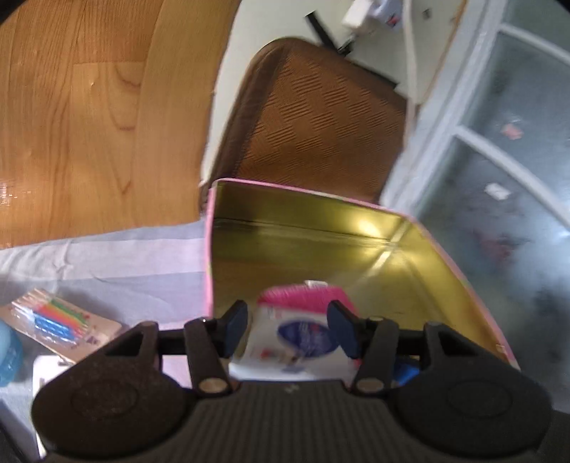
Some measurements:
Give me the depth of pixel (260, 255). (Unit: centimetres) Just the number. 31.9
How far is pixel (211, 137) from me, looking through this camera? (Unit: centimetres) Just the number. 31.7
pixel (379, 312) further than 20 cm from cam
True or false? true
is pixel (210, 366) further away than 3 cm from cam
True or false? true
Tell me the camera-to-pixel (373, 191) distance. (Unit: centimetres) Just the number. 53.7
